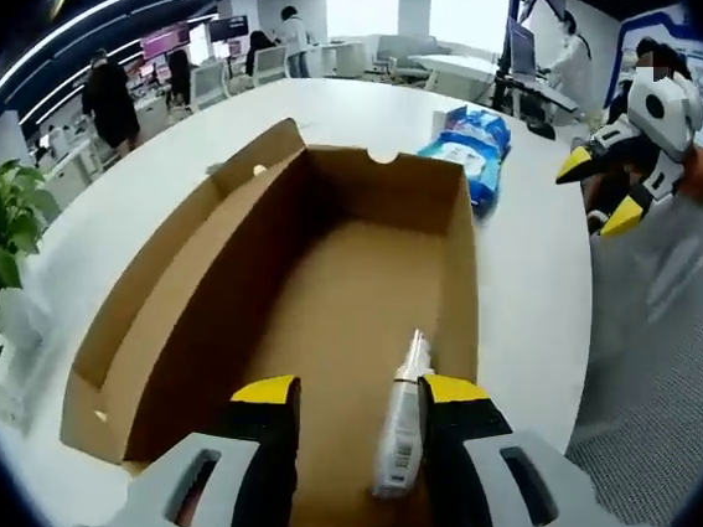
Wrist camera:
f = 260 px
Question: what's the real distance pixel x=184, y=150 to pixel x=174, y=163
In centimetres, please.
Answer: About 6.3 cm, straight-line.

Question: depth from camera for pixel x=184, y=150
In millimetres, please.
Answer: Roughly 497 mm.

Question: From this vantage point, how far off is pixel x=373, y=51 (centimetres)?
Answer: It's 350.1 cm away.

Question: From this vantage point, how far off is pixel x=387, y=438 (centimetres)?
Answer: 13.2 cm or so.

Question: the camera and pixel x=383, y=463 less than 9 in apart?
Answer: yep

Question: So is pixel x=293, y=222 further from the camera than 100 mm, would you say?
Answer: yep

